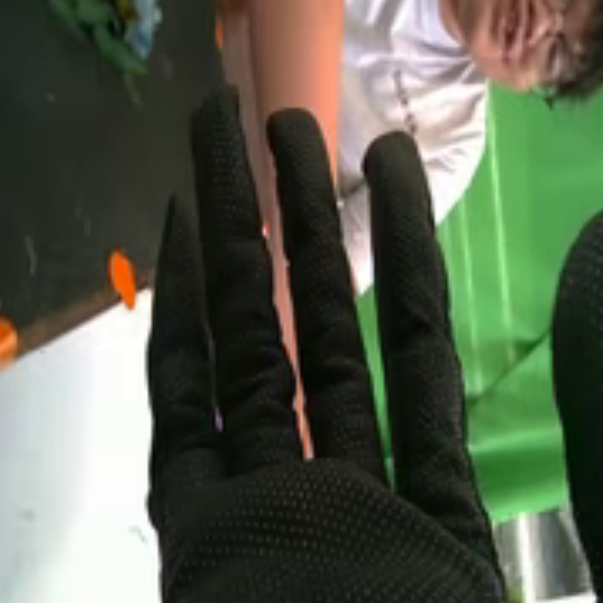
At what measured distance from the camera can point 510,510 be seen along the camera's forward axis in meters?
1.587

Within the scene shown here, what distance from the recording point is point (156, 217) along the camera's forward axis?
0.873 ft

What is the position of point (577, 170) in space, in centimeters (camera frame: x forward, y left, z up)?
(126.5, -95.1, 25.4)

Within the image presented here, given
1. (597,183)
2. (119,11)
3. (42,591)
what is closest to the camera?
(42,591)

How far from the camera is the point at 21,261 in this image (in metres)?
0.168

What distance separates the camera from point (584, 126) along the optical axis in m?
1.232

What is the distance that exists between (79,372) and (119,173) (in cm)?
7.6

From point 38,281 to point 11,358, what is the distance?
2.4cm

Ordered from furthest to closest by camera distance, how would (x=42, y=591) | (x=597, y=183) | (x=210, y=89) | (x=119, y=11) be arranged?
(x=597, y=183), (x=210, y=89), (x=119, y=11), (x=42, y=591)

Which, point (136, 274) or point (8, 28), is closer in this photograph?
point (8, 28)

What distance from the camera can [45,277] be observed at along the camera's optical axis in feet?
0.582

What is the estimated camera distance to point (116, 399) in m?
0.213

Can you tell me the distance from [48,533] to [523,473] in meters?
1.767

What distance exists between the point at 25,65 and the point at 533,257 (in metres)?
1.553

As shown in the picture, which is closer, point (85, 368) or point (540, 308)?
point (85, 368)

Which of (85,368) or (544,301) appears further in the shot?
(544,301)

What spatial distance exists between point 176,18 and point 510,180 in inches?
52.76

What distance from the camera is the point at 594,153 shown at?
1.237m

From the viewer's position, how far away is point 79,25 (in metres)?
0.211

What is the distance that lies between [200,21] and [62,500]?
0.912ft

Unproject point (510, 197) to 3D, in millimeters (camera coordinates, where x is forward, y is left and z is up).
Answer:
(1355, -762, 214)

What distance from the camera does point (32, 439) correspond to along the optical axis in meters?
0.164

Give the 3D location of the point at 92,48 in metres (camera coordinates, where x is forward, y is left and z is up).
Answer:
(0.221, 0.120, 0.082)
